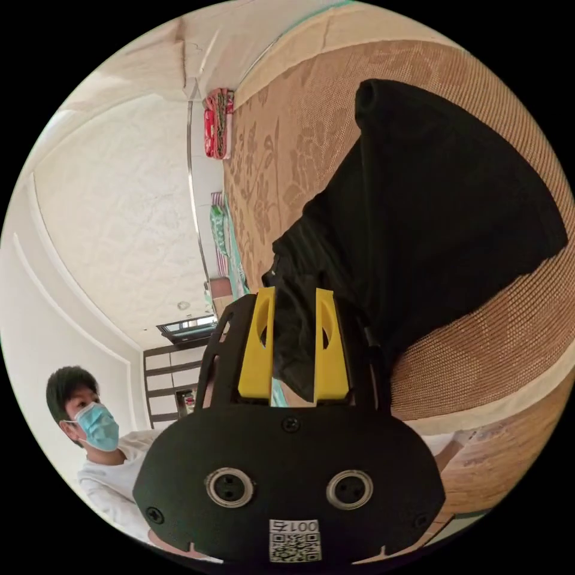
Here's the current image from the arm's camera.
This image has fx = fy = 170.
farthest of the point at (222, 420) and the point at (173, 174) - the point at (173, 174)
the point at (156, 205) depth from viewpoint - 115.9 cm
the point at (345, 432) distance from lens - 4.1 cm
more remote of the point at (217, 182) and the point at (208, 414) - the point at (217, 182)
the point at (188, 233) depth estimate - 154.0 cm
